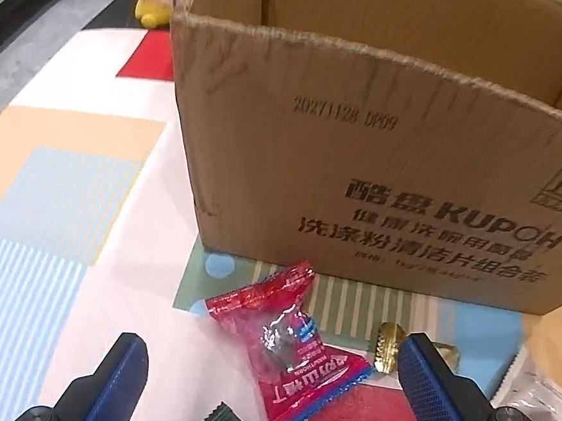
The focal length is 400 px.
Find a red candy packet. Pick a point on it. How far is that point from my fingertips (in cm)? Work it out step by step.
Where the fingertips would meet: pixel (271, 337), depth ~ 13.1 cm
Red candy packet: pixel (300, 373), depth ~ 17.6 cm
Forward = object depth - fingertip depth = 17.6 - 13.1 = 4.5 cm
Right of the fingertips ~ 1.3 cm
Down from the fingertips ~ 3.0 cm
Distance = sqrt(forward**2 + right**2 + down**2) = sqrt(4.5**2 + 1.3**2 + 3.0**2) = 5.6 cm
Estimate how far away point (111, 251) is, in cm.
23.2
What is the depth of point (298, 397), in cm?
17.7
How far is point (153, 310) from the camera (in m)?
0.214
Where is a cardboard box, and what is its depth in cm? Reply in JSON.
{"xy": [396, 112], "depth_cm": 11.3}
